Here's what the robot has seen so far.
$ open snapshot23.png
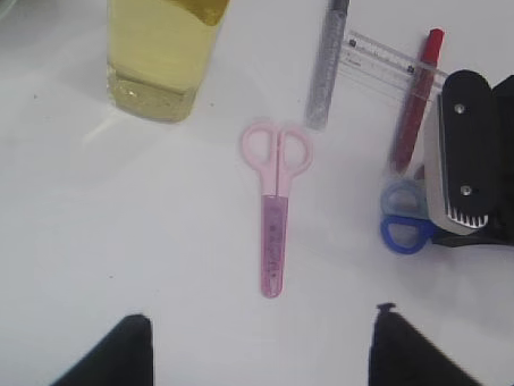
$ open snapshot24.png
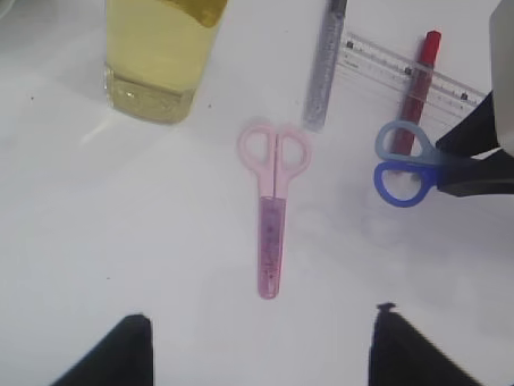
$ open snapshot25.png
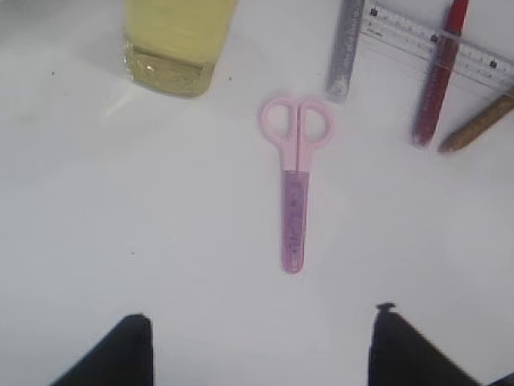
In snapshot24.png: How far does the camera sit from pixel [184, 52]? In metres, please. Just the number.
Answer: 0.295
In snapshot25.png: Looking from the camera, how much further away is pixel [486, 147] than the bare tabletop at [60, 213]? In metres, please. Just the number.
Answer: 0.086
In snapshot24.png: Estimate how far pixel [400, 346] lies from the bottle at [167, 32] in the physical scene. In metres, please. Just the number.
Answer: 0.218
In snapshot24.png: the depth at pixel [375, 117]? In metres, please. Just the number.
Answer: 0.431
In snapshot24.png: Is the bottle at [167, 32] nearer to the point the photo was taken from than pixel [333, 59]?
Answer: Yep
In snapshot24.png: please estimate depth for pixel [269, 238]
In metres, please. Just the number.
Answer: 0.377
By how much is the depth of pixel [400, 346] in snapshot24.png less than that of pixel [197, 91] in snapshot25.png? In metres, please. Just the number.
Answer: 0.273
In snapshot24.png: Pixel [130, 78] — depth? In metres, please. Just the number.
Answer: 0.335
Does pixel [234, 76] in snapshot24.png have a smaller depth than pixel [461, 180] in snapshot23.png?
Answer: Nope
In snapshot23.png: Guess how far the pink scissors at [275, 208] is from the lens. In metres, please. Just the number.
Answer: 0.383
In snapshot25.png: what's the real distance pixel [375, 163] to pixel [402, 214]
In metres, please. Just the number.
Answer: 0.042
